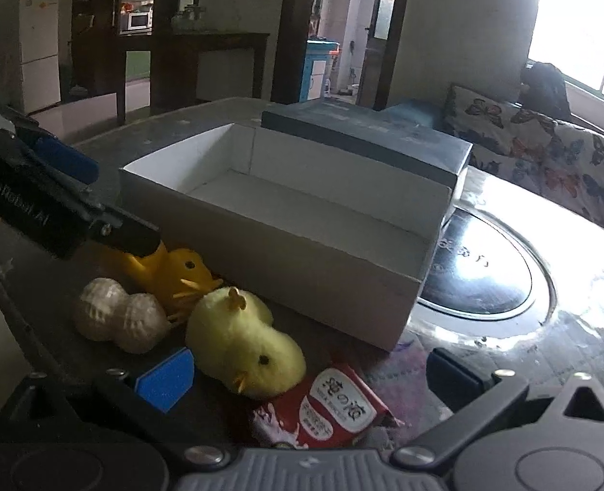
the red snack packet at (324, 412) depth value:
178 millimetres.
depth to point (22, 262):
267 millimetres.
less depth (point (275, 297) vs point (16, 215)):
Point (16, 215).
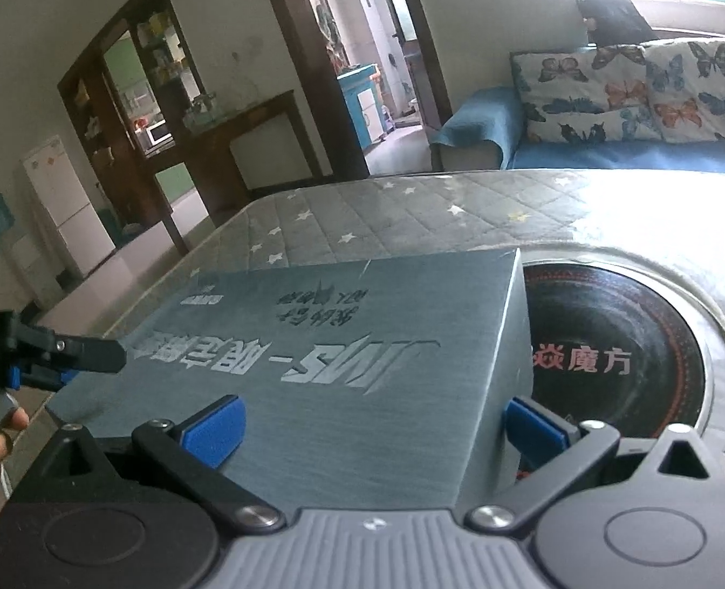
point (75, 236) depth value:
3120 millimetres.
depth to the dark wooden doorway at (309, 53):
2076 millimetres.
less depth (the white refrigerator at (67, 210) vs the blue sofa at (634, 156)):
The blue sofa.
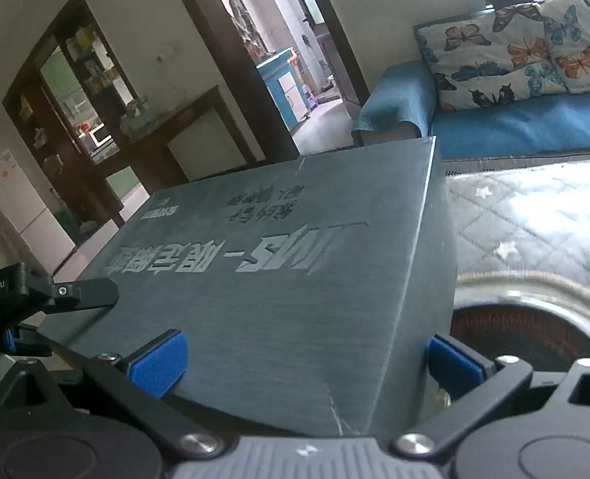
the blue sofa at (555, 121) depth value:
1047 millimetres.
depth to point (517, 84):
1272 millimetres.
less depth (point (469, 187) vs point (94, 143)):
Point (469, 187).
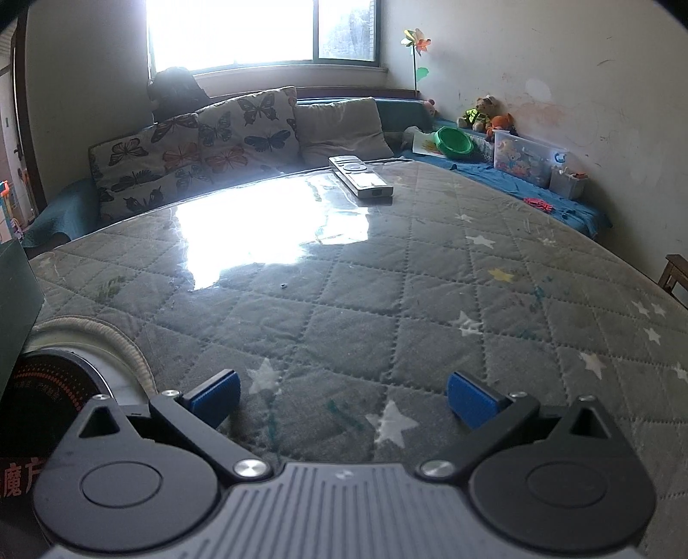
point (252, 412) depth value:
131 millimetres.
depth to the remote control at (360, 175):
373 millimetres.
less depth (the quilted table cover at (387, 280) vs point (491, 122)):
The quilted table cover at (387, 280).
